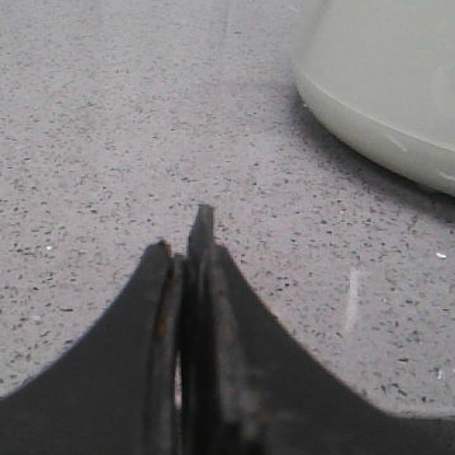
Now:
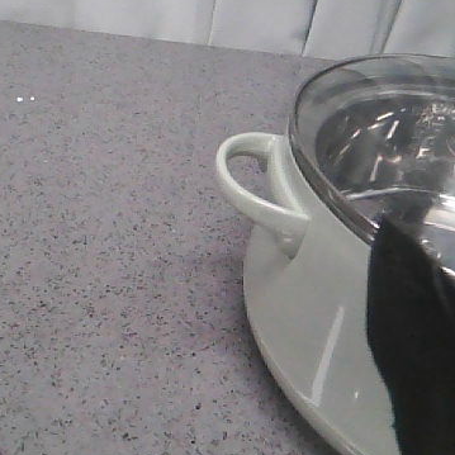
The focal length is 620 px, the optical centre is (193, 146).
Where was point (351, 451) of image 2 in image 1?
[423, 153]
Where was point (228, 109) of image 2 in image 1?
[258, 3]
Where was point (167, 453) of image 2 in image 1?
[229, 189]
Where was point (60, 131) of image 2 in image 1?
[93, 13]
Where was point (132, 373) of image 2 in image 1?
[185, 144]
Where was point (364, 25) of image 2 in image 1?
out of view
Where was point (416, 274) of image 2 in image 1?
on the gripper
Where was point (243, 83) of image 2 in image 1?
out of view
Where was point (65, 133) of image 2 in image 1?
[98, 14]
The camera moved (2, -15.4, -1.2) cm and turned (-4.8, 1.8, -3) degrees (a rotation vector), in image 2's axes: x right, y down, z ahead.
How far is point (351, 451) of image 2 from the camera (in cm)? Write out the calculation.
In image 1: (423, 153)
Lens distortion: small
Without the rotation = (423, 153) rotated by (4.8, -1.8, 3) degrees = (402, 113)
Parallax in y = 113 − 451 = -338 px
Pixels from centre = 113 − 146 = -33 px
Depth = (focal length × move down − pixels from centre × move ahead) / parallax = (620 × (-15.4) − (-33) × (-1.2)) / (-338) = (-9548 − 39.6) / (-338) = -9587.6 / (-338) = 28.4 cm
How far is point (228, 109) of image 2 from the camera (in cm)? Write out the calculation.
In image 1: (258, 3)
Lens distortion: small
Without the rotation = (258, 3) rotated by (4.8, -1.8, 3) degrees = (249, -49)
Parallax in y = -49 − 109 = -158 px
Pixels from centre = -49 − 146 = -195 px
Depth = (focal length × move down − pixels from centre × move ahead) / parallax = (620 × (-15.4) − (-195) × (-1.2)) / (-158) = (-9548 − 234) / (-158) = -9782 / (-158) = 61.9 cm
